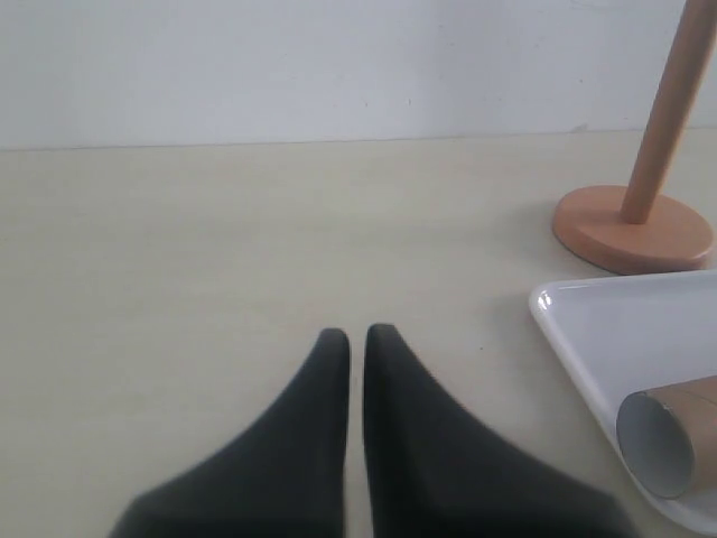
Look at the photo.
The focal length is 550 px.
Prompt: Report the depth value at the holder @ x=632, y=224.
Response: 48.5 centimetres.

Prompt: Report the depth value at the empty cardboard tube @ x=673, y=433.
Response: 25.7 centimetres.

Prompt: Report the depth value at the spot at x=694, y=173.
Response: 61.4 centimetres.

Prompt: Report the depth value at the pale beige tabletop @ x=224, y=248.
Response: 48.6 centimetres.

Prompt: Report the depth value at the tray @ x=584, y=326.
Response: 39.5 centimetres.

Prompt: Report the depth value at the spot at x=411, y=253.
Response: 47.9 centimetres.

